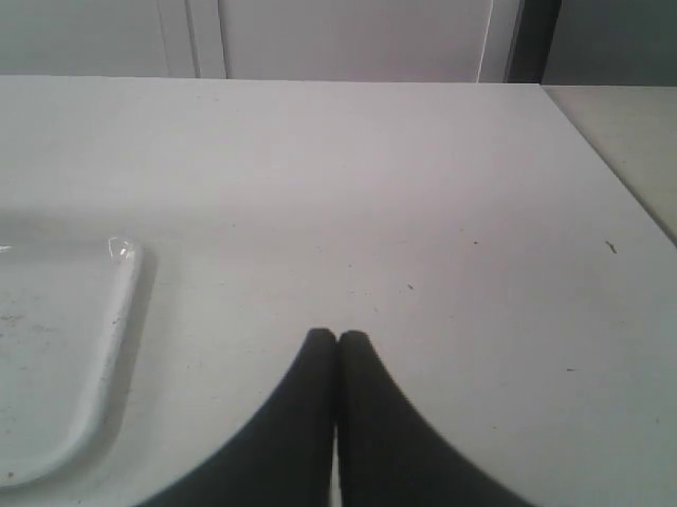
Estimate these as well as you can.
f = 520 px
| gripper lateral delta to the white plate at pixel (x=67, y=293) | 0.183 m to the left |
| fingertips to the white plate along approach axis | 0.226 m |
